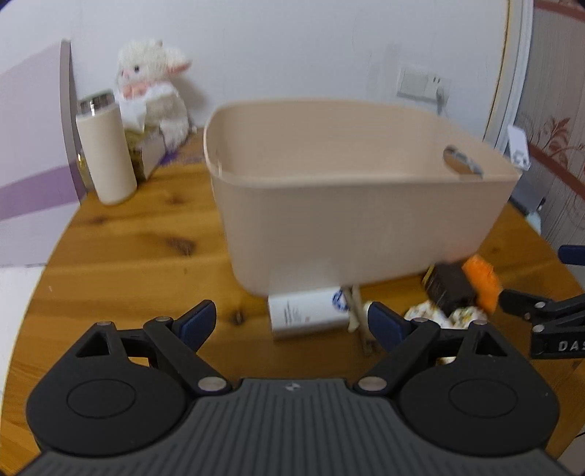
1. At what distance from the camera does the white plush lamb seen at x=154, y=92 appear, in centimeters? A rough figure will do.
38 cm
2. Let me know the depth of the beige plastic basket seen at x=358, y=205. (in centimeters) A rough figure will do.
16 cm
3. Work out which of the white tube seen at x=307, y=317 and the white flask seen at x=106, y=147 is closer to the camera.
the white tube
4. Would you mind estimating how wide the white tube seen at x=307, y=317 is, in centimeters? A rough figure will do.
3 cm
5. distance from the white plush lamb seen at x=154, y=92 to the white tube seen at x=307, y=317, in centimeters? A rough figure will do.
44 cm
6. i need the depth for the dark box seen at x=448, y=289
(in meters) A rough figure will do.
0.20 m
